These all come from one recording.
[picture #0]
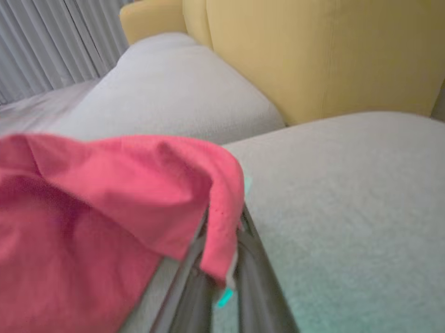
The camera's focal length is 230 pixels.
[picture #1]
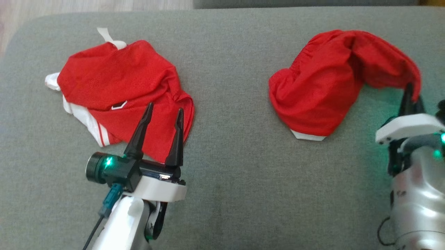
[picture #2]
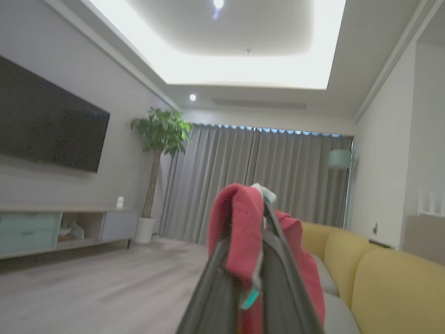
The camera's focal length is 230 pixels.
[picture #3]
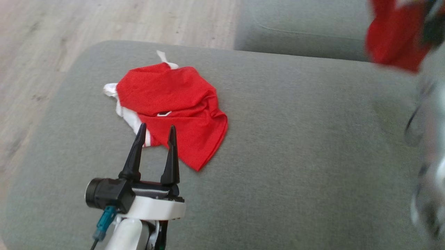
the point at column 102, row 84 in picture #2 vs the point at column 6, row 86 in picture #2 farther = point at column 102, row 84 in picture #2
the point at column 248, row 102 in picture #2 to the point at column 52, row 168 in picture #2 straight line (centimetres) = 257.5
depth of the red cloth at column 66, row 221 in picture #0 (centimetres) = 12.9
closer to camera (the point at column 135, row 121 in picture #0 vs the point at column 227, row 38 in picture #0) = point at column 135, row 121 in picture #0
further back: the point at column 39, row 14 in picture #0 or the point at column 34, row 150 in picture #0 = point at column 39, row 14 in picture #0
